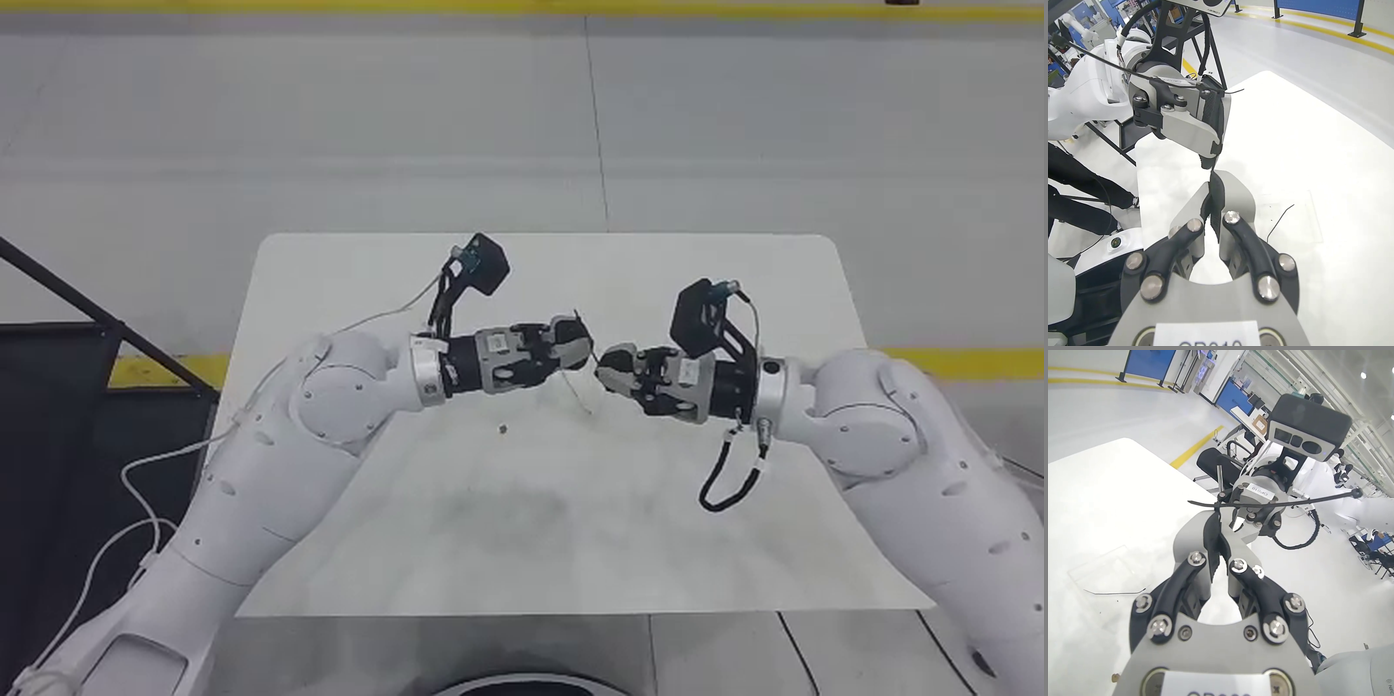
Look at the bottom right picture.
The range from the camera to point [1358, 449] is 450 cm.
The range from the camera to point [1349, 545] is 424 cm.
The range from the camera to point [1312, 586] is 224 cm.
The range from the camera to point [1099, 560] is 27 cm.
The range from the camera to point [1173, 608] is 6 cm.
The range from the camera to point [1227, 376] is 436 cm.
